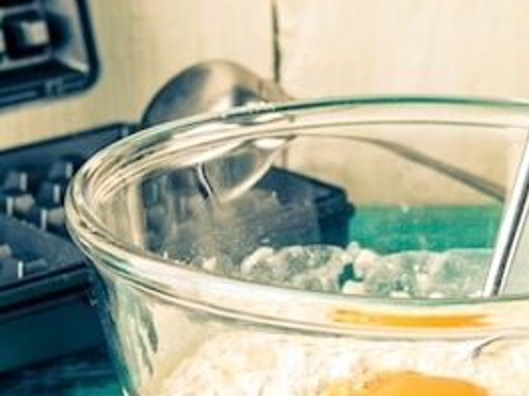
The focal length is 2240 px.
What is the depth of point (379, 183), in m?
0.82
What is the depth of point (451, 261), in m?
0.82
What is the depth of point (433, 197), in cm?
82.7
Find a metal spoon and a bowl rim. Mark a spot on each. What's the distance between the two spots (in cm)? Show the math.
Metal spoon: at (257, 91), depth ≈ 95.0 cm
Bowl rim: at (433, 311), depth ≈ 62.3 cm
Offset across the image ≈ 10.4 cm
Depth offset = 95.0 - 62.3 = 32.7 cm
Total distance = √(offset across the image² + depth offset²) = √(10.4² + 32.7²) = 34.3 cm
